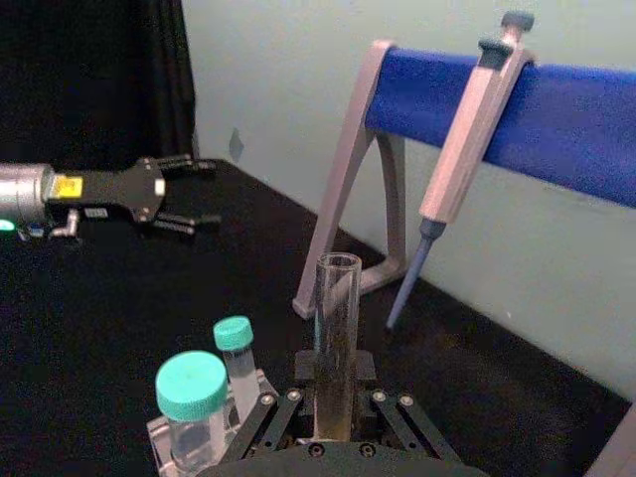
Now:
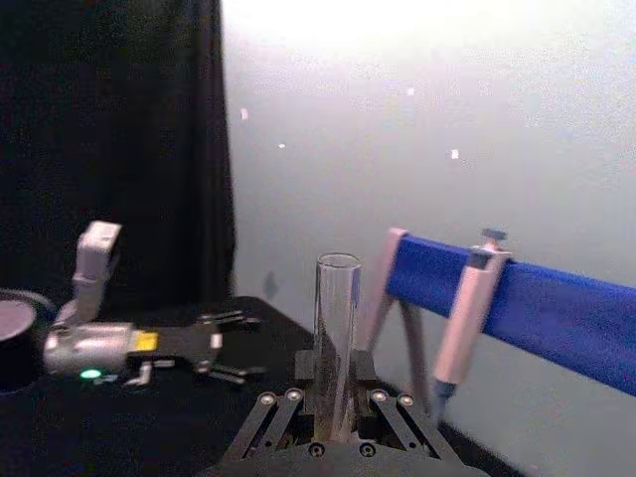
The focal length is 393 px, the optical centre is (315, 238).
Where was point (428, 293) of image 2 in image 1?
[417, 121]
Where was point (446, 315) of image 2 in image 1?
[439, 143]
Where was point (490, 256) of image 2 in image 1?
[508, 53]
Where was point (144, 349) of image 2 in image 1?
[68, 195]
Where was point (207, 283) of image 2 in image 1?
[166, 145]
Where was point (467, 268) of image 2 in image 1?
[476, 72]
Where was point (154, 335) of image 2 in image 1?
[79, 179]
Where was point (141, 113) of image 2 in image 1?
out of view
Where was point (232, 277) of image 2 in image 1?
[194, 139]
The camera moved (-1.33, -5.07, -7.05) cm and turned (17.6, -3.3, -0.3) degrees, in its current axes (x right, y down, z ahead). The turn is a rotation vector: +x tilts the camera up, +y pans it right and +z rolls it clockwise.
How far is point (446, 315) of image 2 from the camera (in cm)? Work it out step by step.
Same point in image 1: (439, 143)
Lens distortion: small
Corrected for the turn = (439, 143) rotated by (-17.6, 3.3, 0.3) degrees = (461, 266)
Parallax in y = 266 − 315 = -49 px
Pixels from centre = 266 − 238 = 28 px
Depth = (focal length × move down − pixels from centre × move ahead) ÷ parallax = (393 × (-5.07) − 28 × (-7.05)) ÷ (-49) = (-1992.51 − (-197.4)) ÷ (-49) = -1795.11 ÷ (-49) = 36.6 cm
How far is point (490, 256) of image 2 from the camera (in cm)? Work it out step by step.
Same point in image 1: (508, 53)
Lens distortion: small
Corrected for the turn = (508, 53) rotated by (-17.6, 3.3, 0.3) degrees = (519, 183)
Parallax in y = 183 − 256 = -73 px
Pixels from centre = 183 − 238 = -55 px
Depth = (focal length × move down − pixels from centre × move ahead) ÷ parallax = (393 × (-5.07) − (-55) × (-7.05)) ÷ (-73) = (-1992.51 − 387.75) ÷ (-73) = -2380.26 ÷ (-73) = 32.6 cm
